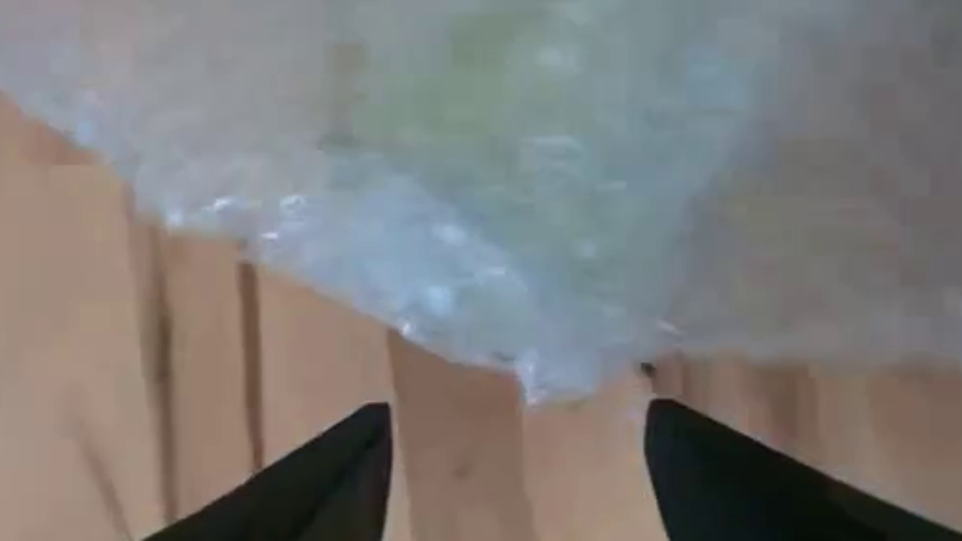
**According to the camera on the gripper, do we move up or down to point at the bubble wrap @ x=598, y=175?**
up

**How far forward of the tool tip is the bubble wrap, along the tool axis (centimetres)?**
~13.7 cm

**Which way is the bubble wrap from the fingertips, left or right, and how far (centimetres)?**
3.5 cm right

